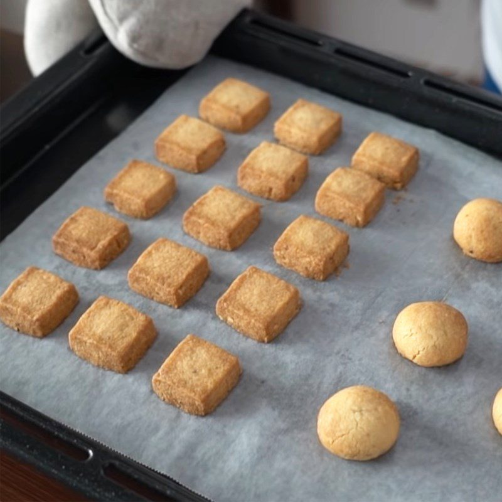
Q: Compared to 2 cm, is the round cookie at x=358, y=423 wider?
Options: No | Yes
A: Yes
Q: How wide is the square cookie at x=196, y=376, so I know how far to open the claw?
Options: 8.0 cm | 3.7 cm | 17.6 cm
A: 3.7 cm
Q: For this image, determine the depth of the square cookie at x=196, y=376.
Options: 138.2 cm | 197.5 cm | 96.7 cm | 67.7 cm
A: 67.7 cm
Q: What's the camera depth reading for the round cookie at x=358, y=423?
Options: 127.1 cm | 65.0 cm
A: 65.0 cm
